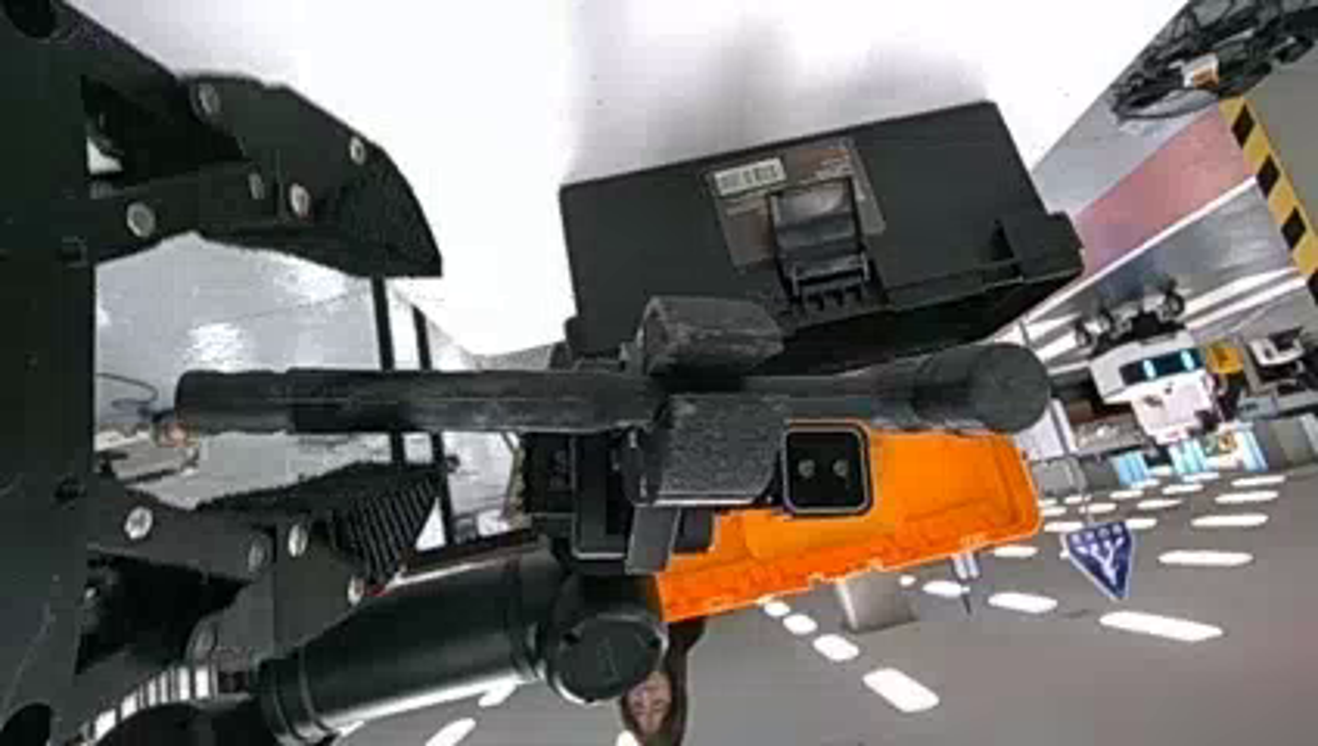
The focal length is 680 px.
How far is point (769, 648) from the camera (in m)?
6.611
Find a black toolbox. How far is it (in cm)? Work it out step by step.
Location: (875, 225)
Edge pixels: (577, 303), (1043, 208)
Apparent span = √((1043 − 577)² + (303 − 208)²) = 476 px
Actual span ≈ 32.9 cm
Distance from the camera = focal length × actual span ÷ apparent span = 680 × 32.9 ÷ 476 = 47.0 cm
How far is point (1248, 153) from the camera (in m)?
2.131
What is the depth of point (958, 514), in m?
0.602
